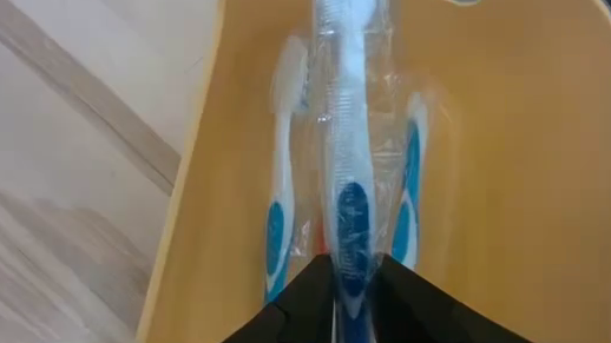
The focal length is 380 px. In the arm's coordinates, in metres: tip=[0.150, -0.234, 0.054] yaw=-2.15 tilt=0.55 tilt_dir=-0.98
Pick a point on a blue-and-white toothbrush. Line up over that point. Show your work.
Blue-and-white toothbrush: at (281, 217)
Where the gripper would land: (354, 262)
Offset right in the picture ≈ -0.016 m
Offset up in the picture ≈ 0.016 m
Picture right, in the arm's axes = (cos(yaw), sin(yaw)) = (cos(-2.15), sin(-2.15)) = (-0.547, -0.837)
Picture up, in the arm's axes = (-sin(yaw), cos(yaw)) = (0.837, -0.547)
Move = offset right × picture right + offset up × picture up = -0.016 × (-0.547, -0.837) + 0.016 × (0.837, -0.547) = (0.022, 0.005) m
New position = tip + move = (0.150, -0.234) + (0.022, 0.005) = (0.172, -0.229) m
Length of the move = √(0.022² + 0.005²) = 0.023 m
Already lined up (within 0.02 m)? 0.023 ≥ 0.02, so no
